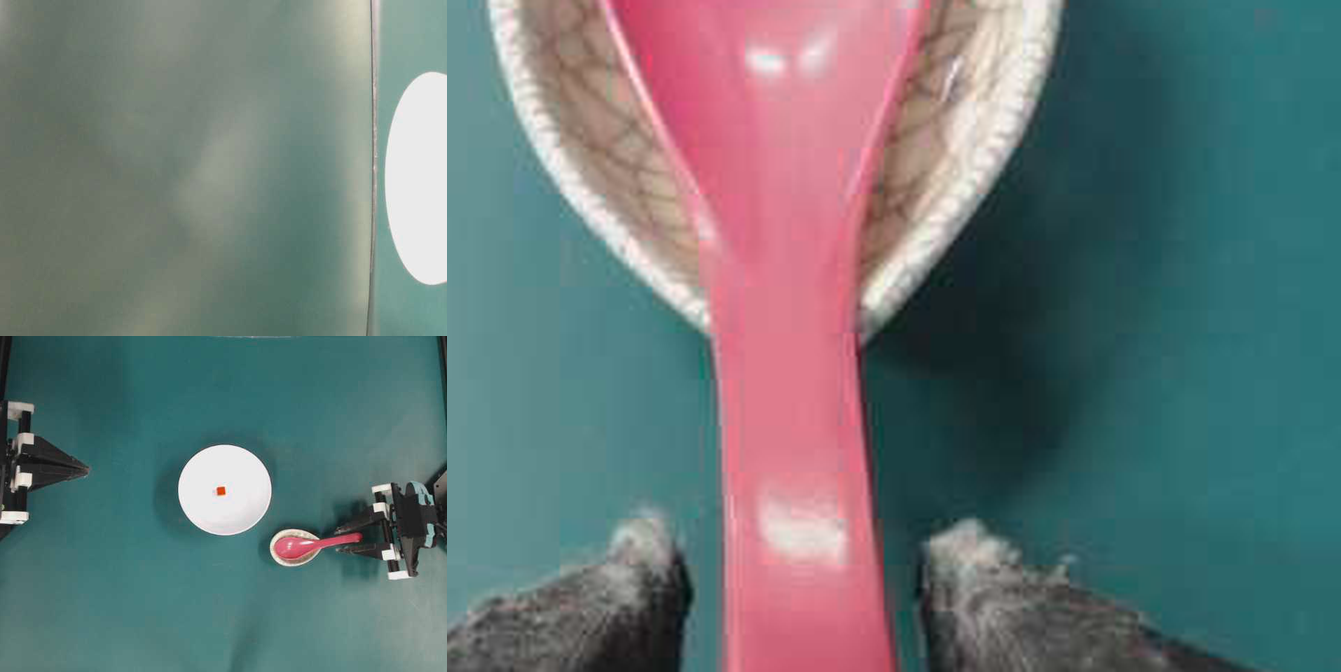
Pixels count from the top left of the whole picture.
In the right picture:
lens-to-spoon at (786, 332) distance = 18.0 centimetres
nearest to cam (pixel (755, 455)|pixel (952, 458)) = Pixel (755, 455)
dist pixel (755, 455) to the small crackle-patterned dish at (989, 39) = 6.1 centimetres
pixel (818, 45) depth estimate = 20.3 centimetres
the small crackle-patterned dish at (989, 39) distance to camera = 20.8 centimetres
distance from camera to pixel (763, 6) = 20.7 centimetres
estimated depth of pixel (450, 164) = 22.9 centimetres
